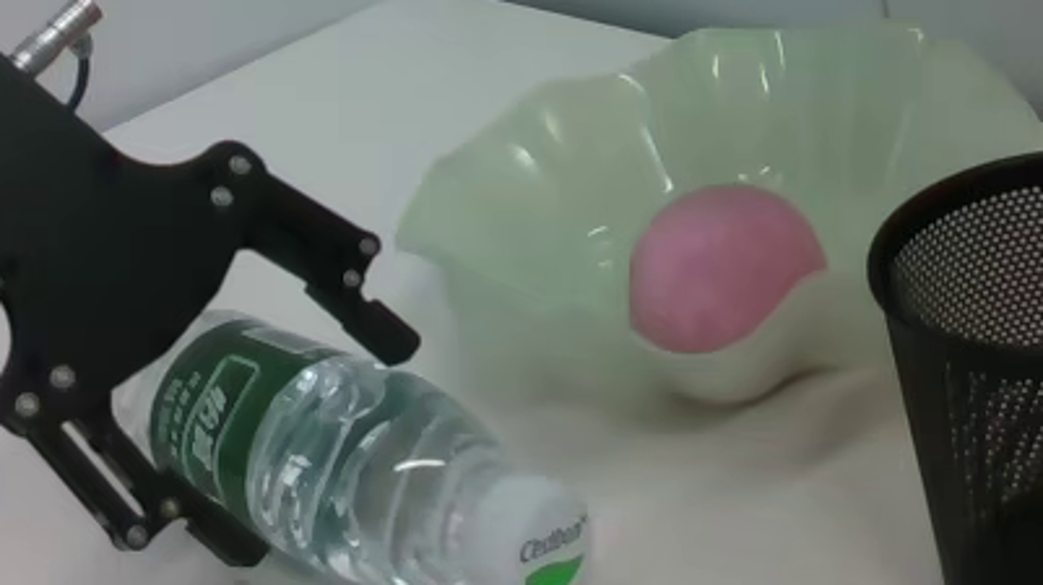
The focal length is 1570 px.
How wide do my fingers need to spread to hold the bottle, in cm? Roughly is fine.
6 cm.

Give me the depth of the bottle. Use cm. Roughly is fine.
44 cm.

